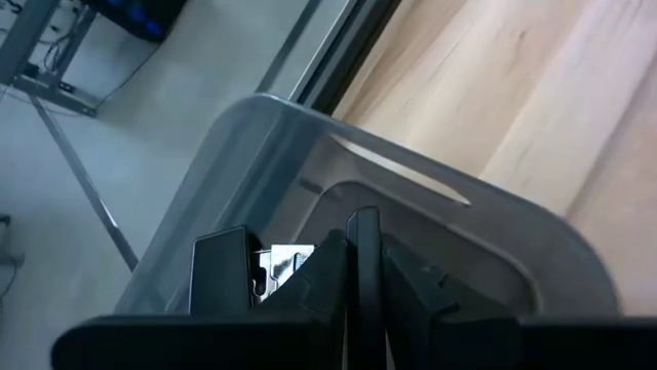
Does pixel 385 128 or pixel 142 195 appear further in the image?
pixel 142 195

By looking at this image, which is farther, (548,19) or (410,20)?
(410,20)

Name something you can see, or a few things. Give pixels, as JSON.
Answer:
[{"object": "stapler", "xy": [221, 273]}]

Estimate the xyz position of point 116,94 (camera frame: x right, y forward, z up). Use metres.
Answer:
(-1.429, 2.191, 0.619)

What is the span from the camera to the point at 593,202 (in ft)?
0.456

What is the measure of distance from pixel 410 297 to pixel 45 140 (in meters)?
3.286

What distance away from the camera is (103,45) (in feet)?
7.834

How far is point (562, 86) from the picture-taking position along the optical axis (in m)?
0.155

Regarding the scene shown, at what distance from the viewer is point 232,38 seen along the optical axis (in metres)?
1.731

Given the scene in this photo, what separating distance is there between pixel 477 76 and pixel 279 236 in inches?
5.73

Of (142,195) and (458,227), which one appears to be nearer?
(458,227)

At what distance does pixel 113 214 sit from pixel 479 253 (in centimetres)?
208.7

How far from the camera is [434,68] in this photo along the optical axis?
7.36 inches

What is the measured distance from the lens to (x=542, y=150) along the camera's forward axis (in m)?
0.152

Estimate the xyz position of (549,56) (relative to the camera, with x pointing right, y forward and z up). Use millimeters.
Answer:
(107, 161, 64)

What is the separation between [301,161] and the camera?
20.6 cm

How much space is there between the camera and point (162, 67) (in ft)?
6.544

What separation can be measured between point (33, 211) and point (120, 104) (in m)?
0.992
